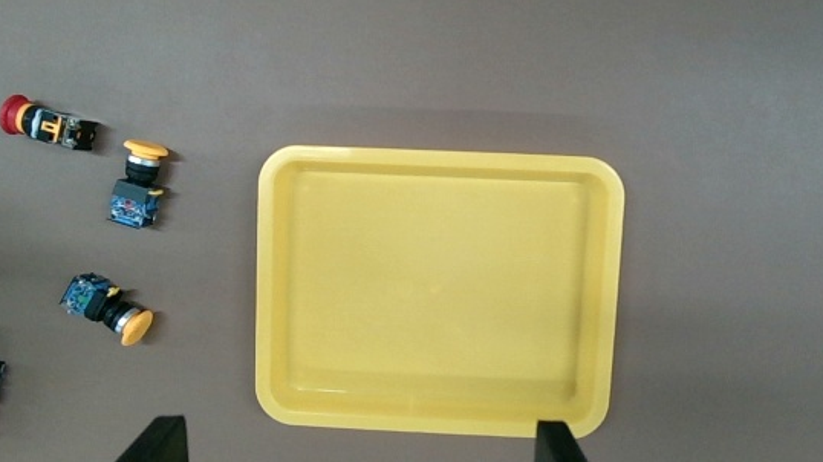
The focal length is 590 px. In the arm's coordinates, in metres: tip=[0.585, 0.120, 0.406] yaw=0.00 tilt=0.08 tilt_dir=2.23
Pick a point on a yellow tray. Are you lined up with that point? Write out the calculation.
Yellow tray: at (435, 164)
Where the gripper would land: (413, 258)
Offset right in the picture ≈ 0.022 m
Offset up in the picture ≈ 0.090 m
Picture right, in the arm's axes = (cos(yaw), sin(yaw)) = (cos(0.00), sin(0.00)) = (1.000, 0.000)
Picture up, in the arm's axes = (-sin(yaw), cos(yaw)) = (0.000, 1.000)
Move = offset right · picture right + offset up · picture up = 0.022 · (1.000, 0.000) + 0.090 · (0.000, 1.000) = (0.022, 0.090) m
Goal = tip + move = (0.585, 0.120) + (0.022, 0.090) = (0.607, 0.210) m
Distance to move = √(0.022² + 0.090²) = 0.093 m
Lined up (within 0.02 m)? 0.093 ≥ 0.02, so no
